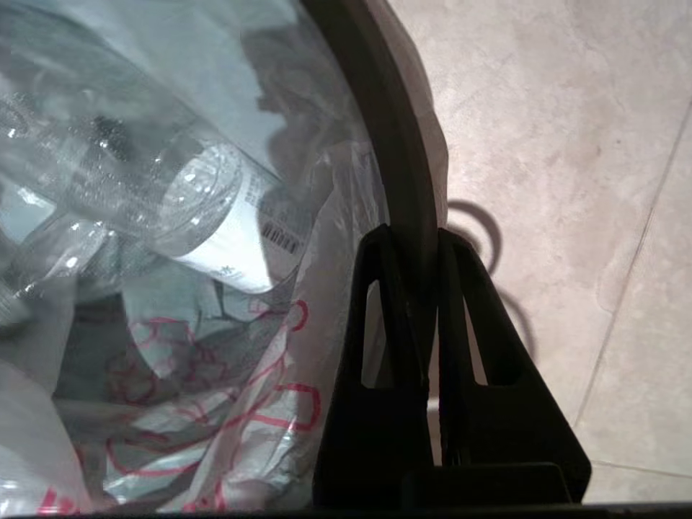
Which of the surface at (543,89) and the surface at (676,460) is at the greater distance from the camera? the surface at (676,460)
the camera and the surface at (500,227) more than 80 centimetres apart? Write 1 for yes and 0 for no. 0
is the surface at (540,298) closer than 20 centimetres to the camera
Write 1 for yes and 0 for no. 0
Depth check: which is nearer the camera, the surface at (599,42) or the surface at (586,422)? the surface at (599,42)
